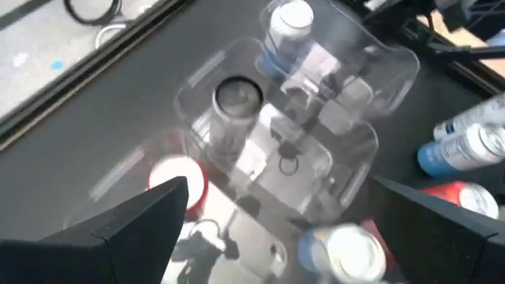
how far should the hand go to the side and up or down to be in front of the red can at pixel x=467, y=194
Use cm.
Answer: 26.9 cm right and 12.0 cm down.
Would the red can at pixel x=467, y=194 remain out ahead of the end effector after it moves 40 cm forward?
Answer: no
